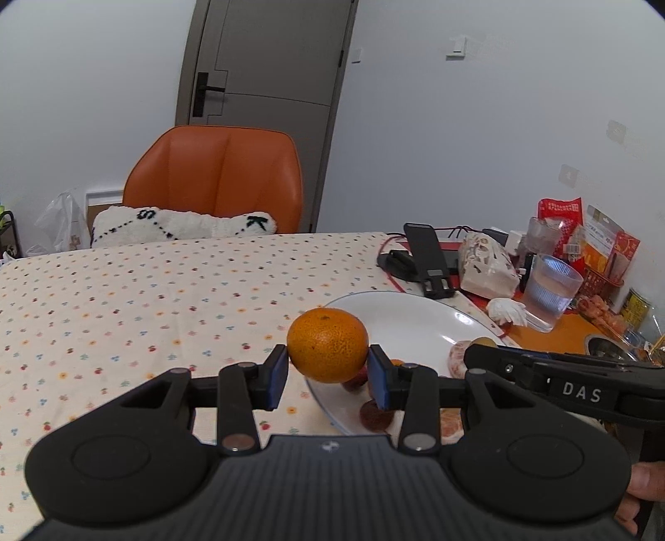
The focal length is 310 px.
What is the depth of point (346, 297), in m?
0.30
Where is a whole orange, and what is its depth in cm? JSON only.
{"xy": [327, 351], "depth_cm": 14.0}
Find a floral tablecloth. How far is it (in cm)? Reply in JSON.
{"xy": [125, 300], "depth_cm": 29.1}
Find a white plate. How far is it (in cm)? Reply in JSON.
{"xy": [416, 316], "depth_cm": 31.8}
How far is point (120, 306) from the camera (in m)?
0.28
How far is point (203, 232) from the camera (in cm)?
65.3
